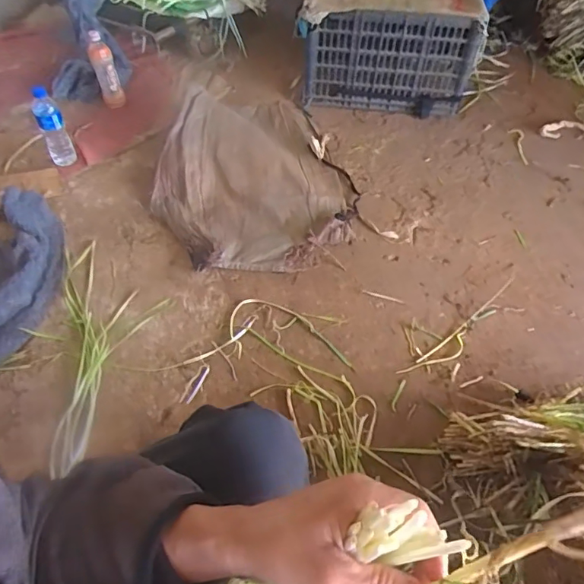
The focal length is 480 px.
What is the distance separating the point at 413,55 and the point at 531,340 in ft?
3.011

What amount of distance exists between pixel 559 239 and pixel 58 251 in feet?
4.044

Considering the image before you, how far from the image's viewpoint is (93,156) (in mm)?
1432

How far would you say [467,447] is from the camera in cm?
83.4

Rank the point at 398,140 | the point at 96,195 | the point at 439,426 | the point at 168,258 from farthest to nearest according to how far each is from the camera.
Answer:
1. the point at 398,140
2. the point at 96,195
3. the point at 168,258
4. the point at 439,426

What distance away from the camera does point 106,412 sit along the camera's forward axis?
93.1 cm

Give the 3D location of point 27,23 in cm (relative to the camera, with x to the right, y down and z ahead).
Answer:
(-93.5, -94.9, 171.0)

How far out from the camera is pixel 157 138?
1.412 metres

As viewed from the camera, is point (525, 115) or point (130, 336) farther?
point (525, 115)

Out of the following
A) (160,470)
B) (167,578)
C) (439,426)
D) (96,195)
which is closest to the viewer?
(167,578)

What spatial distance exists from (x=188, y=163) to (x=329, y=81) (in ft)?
1.809

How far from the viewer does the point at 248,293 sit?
1089 millimetres

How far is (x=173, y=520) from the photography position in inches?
12.66

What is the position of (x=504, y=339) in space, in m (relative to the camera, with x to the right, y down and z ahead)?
(0.456, 0.102, 1.037)

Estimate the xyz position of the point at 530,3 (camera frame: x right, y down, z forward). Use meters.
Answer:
(0.928, -1.124, 1.882)

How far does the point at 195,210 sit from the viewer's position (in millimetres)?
1253

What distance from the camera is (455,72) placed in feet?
4.818

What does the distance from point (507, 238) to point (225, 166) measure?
750 mm

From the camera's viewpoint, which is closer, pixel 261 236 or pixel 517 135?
pixel 261 236

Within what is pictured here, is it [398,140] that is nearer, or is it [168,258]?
[168,258]

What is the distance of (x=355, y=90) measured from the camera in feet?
4.951

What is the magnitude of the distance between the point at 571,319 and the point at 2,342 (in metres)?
1.222

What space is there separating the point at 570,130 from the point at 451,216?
2.007 ft
